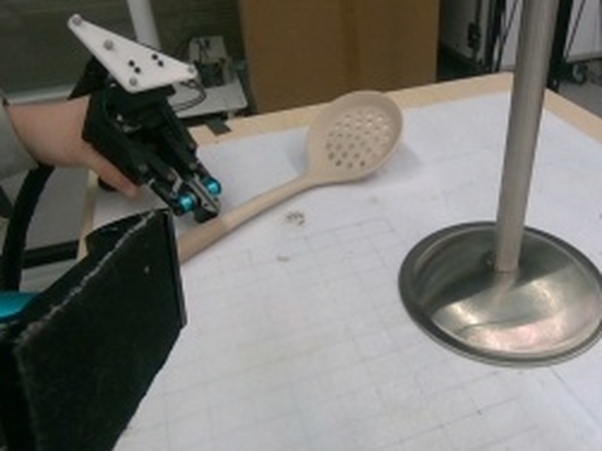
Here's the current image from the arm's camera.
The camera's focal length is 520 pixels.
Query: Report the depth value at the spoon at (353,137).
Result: 53.6 centimetres
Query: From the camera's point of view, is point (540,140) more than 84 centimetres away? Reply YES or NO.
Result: NO
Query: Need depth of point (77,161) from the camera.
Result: 46.9 centimetres
